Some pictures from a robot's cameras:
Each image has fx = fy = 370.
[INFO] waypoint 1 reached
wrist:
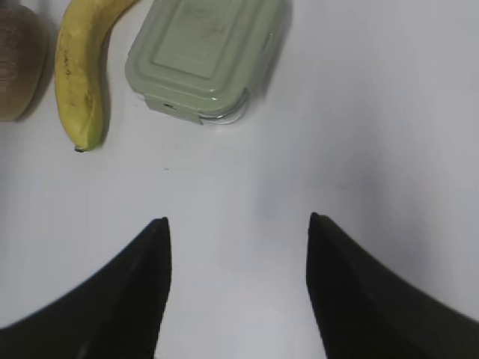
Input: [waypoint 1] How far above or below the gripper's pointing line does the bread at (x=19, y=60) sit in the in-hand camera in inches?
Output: up by 0.9 inches
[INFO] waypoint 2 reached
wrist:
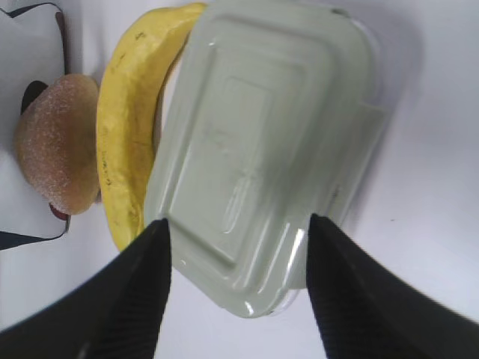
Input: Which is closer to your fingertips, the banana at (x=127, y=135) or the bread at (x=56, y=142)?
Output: the banana
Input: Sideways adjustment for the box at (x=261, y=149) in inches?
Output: right by 0.5 inches
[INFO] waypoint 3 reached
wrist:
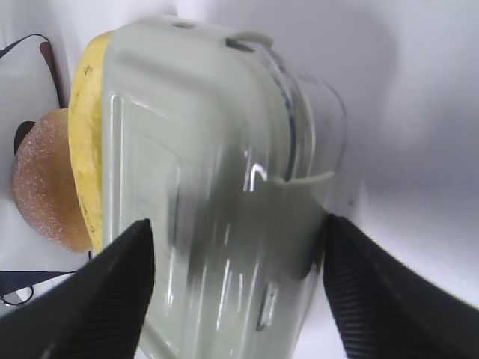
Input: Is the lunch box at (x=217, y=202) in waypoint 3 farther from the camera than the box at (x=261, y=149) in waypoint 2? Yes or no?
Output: no
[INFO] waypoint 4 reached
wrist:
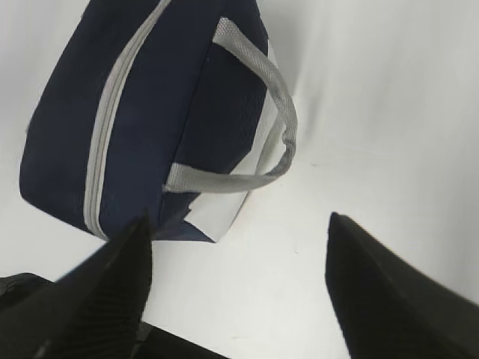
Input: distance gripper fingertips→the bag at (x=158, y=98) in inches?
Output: approximately 6.3 inches
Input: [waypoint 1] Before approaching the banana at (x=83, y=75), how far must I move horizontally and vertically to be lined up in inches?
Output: left by 5.2 inches; up by 0.4 inches
